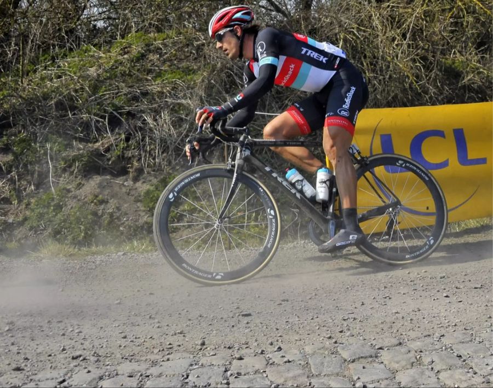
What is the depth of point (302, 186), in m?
5.758
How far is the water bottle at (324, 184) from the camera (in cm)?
571.1
